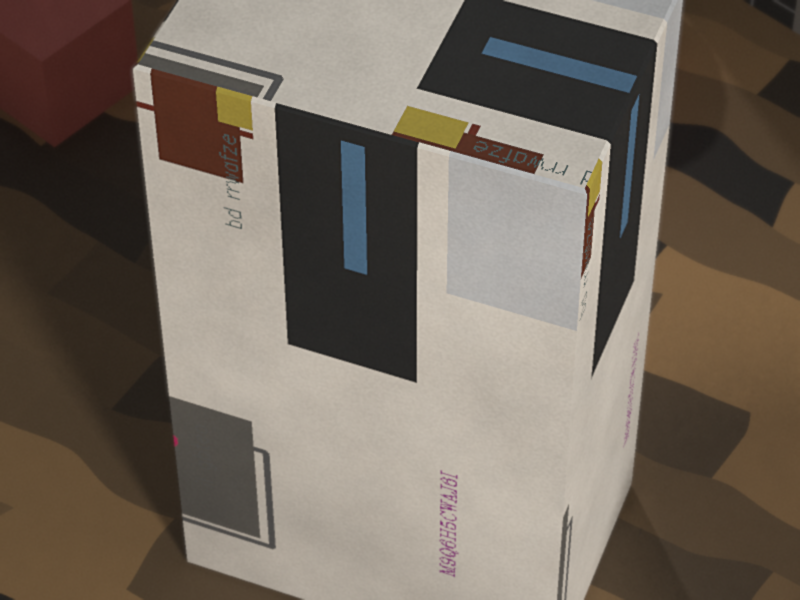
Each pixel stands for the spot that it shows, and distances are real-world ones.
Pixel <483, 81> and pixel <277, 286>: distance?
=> 0.07 m
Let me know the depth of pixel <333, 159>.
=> 0.53 m
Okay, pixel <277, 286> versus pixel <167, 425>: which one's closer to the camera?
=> pixel <277, 286>
